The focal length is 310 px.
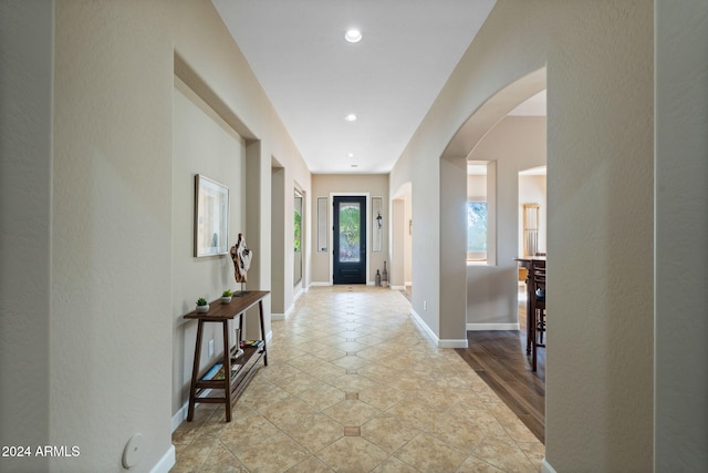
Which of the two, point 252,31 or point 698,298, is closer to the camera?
point 698,298

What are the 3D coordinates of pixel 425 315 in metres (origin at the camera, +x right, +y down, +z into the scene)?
(1.02, 1.12, 4.38)

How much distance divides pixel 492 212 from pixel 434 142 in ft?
4.62

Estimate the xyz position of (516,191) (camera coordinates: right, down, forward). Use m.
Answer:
(2.31, -0.65, 4.38)

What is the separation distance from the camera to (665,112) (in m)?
0.74

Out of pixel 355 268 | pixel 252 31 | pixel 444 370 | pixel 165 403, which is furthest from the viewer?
pixel 355 268

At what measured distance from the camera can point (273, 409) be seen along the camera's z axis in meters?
2.31

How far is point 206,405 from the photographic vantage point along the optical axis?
2375 mm

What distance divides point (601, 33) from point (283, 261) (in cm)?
430

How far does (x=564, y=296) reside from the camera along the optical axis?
59.2 inches

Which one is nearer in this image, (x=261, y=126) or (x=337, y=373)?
(x=337, y=373)

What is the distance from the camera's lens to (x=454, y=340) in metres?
3.66

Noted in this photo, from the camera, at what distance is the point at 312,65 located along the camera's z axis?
3.03m

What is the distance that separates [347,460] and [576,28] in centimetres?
249

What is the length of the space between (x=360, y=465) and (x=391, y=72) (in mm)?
3308

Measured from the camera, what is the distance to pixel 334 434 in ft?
6.58

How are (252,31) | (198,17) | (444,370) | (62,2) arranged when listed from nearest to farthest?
1. (62,2)
2. (198,17)
3. (252,31)
4. (444,370)

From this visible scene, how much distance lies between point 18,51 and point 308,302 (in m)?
5.64

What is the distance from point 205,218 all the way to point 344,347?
219 centimetres

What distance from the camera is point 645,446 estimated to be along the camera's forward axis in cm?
110

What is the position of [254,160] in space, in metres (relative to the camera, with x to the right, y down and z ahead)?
(-1.12, -0.87, 3.48)

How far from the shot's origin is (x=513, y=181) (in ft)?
14.3

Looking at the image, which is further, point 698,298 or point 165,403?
point 165,403
